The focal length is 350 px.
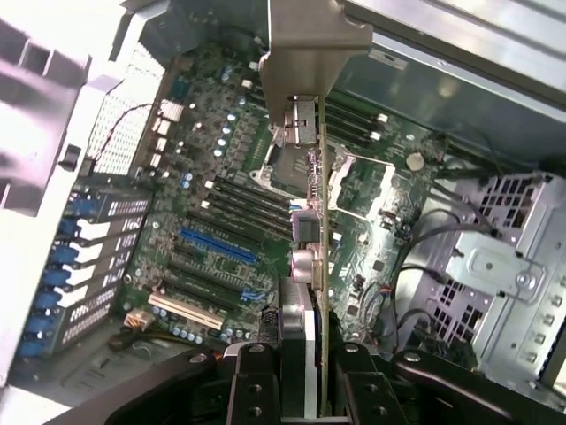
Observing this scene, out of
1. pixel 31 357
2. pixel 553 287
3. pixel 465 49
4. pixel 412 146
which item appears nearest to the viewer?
pixel 465 49

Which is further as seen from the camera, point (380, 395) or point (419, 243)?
point (419, 243)

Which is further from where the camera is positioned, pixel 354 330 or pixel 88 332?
pixel 354 330

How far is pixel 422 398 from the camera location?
94 mm

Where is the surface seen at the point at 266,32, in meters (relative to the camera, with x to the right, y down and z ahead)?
(-0.014, -0.164, 0.307)

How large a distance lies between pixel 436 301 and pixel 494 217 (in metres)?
0.11

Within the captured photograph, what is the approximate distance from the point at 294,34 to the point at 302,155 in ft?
0.97

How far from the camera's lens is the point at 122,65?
0.25m

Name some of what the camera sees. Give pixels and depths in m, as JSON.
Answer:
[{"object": "motherboard", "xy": [212, 221], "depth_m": 0.389}]

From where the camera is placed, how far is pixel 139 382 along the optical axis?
3.41 inches

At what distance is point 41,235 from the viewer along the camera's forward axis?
0.791 ft

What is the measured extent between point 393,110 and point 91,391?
0.39 meters

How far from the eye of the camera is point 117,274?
37.2cm

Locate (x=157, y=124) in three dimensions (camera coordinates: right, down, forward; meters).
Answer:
(-0.127, -0.094, 0.356)

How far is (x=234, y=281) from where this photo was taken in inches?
15.49

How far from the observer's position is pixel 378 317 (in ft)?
1.30

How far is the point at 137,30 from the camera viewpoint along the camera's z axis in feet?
0.81

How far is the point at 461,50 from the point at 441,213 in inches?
8.09
